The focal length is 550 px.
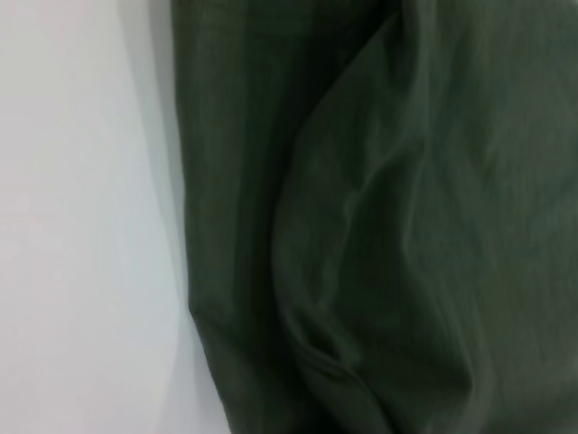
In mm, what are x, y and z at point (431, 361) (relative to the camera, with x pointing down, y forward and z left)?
(63, 248, -66)

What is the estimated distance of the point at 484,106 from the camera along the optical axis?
249mm

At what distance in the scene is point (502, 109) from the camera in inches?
10.05

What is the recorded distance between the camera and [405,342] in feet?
0.801

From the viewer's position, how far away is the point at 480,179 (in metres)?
0.258

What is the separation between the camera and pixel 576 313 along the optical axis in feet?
1.001

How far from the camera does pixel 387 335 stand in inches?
9.56

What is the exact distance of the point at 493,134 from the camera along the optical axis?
0.255 meters

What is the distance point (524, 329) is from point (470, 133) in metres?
0.114

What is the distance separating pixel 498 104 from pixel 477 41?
3.1cm

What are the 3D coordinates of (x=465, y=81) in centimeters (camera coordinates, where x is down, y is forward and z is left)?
(-6.1, 24.3, -8.0)

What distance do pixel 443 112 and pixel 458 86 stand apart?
1.3cm

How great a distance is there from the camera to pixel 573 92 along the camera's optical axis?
0.283m

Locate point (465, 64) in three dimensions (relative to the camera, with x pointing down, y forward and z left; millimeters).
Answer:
(-68, 241, -79)

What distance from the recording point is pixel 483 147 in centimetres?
25.4
